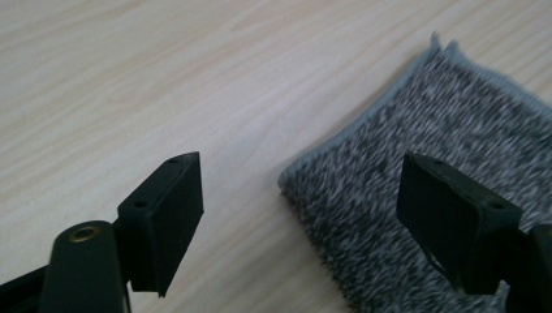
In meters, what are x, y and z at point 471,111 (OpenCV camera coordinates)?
(0.111, -0.026, 0.160)

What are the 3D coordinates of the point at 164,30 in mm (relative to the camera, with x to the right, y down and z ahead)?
(-71, -80, 179)

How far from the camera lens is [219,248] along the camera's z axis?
0.13 meters

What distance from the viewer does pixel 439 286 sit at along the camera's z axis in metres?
0.13

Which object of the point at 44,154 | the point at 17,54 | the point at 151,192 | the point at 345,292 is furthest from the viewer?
the point at 17,54

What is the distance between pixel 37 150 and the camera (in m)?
0.15

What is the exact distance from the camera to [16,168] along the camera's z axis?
0.480 feet

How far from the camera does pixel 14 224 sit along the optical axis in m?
0.14

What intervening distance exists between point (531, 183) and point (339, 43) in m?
0.13

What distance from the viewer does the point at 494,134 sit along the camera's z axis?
0.15 m

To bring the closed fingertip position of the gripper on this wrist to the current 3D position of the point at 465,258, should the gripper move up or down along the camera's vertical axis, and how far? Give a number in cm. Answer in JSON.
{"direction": "down", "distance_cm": 1.8}

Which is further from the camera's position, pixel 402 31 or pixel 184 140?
pixel 402 31

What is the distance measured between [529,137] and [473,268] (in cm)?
12.8

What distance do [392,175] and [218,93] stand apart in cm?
10.6

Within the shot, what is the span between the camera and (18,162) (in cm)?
14.8

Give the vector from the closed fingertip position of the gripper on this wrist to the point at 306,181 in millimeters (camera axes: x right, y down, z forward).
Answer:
(6, 5, 30)

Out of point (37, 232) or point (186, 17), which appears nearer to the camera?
point (37, 232)

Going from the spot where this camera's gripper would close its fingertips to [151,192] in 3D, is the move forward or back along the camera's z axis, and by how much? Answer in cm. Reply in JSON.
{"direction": "back", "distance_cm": 4.1}

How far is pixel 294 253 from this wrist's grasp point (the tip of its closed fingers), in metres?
0.04

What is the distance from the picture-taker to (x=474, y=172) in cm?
14.7

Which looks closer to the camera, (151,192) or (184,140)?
(151,192)

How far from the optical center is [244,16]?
18.4 centimetres

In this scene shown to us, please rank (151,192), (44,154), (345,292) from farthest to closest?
(44,154) > (345,292) > (151,192)

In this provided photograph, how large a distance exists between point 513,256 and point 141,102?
0.17 meters

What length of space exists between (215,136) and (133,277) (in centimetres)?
9.5

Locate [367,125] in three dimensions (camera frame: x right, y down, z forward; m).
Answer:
(0.050, -0.017, 0.155)

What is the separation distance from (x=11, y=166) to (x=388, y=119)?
0.20 m
